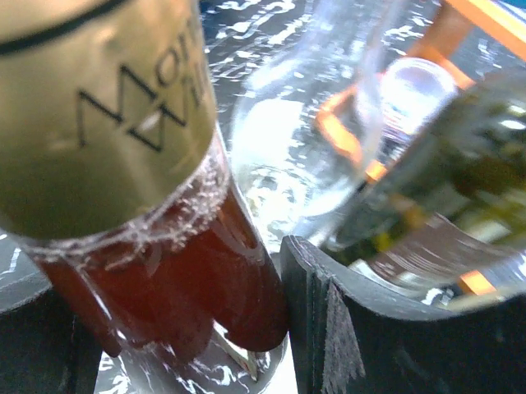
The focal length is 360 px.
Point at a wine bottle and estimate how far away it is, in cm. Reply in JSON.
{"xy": [467, 201], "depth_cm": 14.6}
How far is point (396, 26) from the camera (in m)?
0.459
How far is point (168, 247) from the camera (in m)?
0.069
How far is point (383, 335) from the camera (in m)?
0.062
